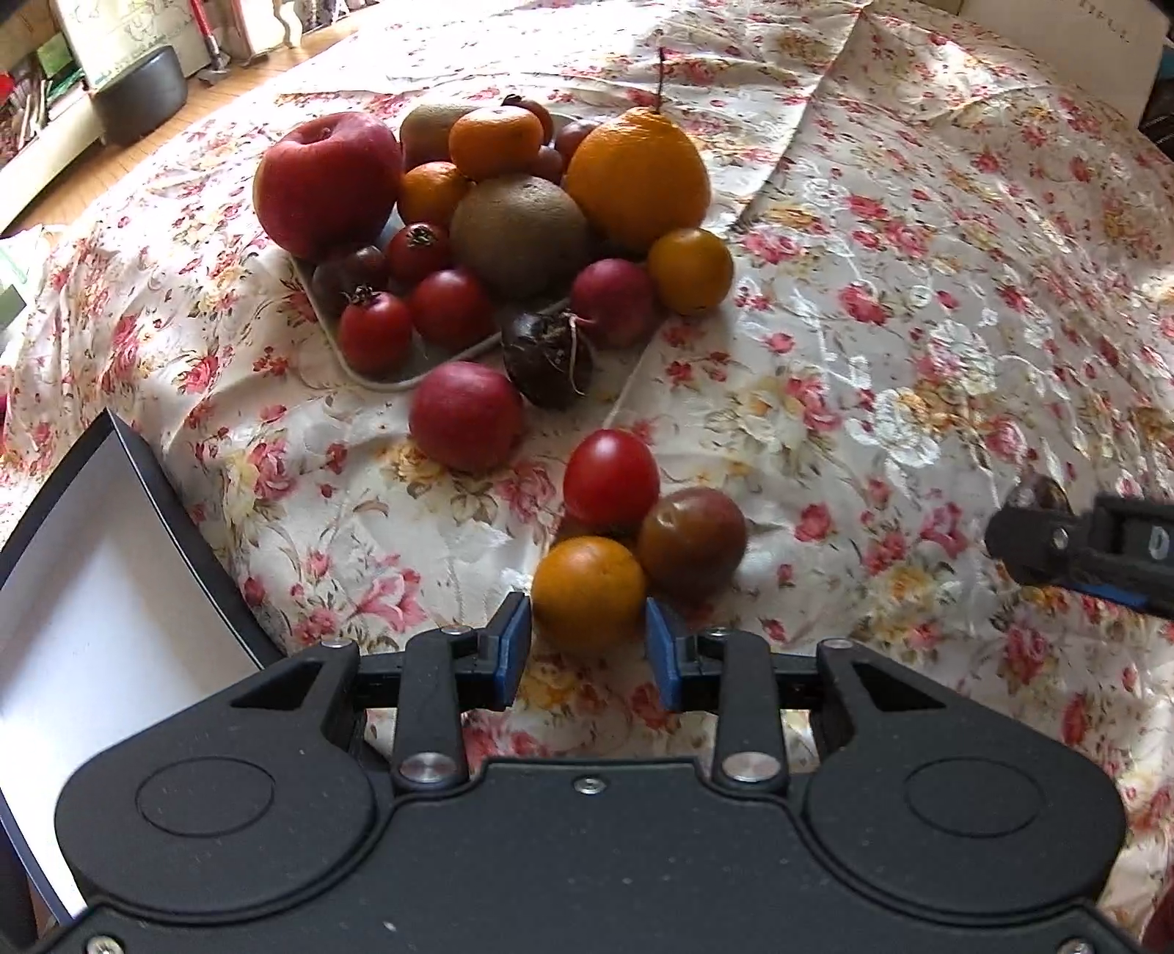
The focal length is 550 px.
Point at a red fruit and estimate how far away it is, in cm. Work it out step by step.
Location: (467, 422)
Opposite edges: (414, 396), (518, 438)
Size in the image = √((518 - 414)² + (438 - 396)²) = 112 px
Physical size ≈ 4.1 cm
Depth = focal length · physical size / size in the image = 550 · 4.1 / 112 = 20.1 cm
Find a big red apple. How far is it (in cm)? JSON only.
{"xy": [323, 183], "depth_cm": 18.9}
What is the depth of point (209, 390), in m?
0.209
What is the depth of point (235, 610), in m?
0.173
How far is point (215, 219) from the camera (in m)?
0.266
